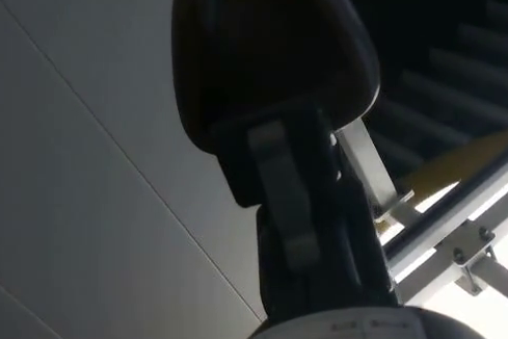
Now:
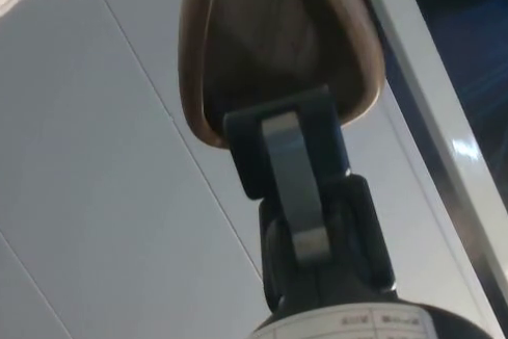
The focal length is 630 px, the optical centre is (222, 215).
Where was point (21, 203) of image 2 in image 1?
out of view
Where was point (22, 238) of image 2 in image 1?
out of view
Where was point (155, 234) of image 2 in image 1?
out of view
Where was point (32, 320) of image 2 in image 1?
out of view
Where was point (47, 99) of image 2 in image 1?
out of view
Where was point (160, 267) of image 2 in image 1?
out of view
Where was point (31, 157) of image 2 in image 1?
out of view
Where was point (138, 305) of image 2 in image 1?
out of view
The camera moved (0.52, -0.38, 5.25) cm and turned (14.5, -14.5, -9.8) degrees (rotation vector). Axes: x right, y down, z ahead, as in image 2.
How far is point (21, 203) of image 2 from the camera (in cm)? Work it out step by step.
Match in image 1: out of view, so can't triangulate
Depth: about 117.0 cm
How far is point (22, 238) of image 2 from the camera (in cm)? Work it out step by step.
Match in image 1: out of view, so can't triangulate
Depth: about 119.2 cm
